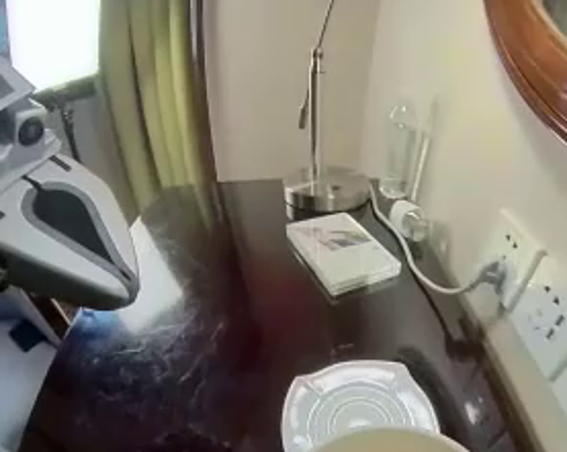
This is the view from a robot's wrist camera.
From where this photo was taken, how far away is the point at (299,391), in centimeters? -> 26.5 cm
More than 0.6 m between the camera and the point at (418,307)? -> No
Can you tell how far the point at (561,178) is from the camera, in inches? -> 8.8 in
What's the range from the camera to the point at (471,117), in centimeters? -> 41.2 cm
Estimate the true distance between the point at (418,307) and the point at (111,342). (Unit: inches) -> 15.7 in
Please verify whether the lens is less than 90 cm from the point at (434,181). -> Yes
